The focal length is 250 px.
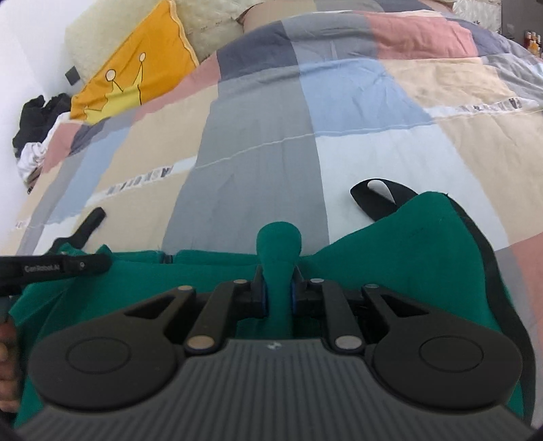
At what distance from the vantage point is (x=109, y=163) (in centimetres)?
42.7

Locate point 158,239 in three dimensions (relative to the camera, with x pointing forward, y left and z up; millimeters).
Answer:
(241, 124, -31)

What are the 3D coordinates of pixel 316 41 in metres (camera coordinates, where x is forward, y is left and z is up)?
(0.418, -0.079, 0.339)

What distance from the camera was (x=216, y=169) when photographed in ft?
0.95

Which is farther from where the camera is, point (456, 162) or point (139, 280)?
point (456, 162)

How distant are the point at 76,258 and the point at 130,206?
14.7 centimetres

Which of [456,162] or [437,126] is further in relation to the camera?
[437,126]

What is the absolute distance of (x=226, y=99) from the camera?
1.354 ft

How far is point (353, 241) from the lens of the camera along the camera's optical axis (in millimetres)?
148

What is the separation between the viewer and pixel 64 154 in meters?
0.59

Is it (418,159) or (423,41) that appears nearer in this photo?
(418,159)

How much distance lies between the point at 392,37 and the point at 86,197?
66.6 cm

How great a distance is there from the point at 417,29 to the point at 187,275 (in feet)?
1.86

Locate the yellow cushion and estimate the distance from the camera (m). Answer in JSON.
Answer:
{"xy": [136, 68], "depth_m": 0.611}

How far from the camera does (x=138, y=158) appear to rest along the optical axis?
15.30 inches

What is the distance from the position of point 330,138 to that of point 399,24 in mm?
355

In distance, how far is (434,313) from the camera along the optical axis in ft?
0.20

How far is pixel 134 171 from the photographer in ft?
1.19
